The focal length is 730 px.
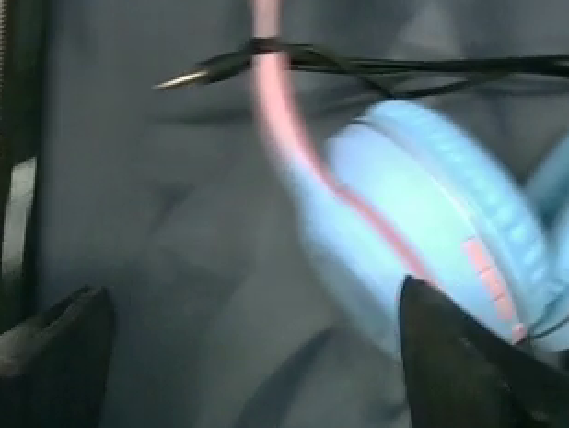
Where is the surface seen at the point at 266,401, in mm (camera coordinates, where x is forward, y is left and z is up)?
(300, 8, -77)

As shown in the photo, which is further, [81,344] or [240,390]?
[240,390]

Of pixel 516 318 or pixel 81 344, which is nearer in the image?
pixel 81 344

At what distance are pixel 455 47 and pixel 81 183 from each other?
16.5 cm

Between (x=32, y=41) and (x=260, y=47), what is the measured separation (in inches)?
2.96

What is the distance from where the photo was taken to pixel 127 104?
0.266 meters

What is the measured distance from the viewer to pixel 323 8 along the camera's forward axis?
304mm

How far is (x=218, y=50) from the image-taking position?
0.930 ft

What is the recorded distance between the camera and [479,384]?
92mm

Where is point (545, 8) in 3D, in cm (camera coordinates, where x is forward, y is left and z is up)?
(30.2, -10.9, 8.6)

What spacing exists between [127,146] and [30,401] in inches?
6.92

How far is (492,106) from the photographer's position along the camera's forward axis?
305mm

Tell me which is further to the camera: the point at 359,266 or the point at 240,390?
the point at 240,390

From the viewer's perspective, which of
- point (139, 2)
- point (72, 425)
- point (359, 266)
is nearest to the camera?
point (72, 425)

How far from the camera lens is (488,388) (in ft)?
0.295

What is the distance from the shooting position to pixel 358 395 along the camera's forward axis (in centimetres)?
28.6

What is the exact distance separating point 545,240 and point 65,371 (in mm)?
160

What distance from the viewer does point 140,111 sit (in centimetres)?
27.0

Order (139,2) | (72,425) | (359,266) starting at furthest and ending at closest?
(139,2), (359,266), (72,425)

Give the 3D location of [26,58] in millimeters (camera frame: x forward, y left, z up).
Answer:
(236, 84, 51)

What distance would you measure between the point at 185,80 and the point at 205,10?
0.036 meters

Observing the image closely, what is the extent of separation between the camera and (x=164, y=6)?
0.894ft
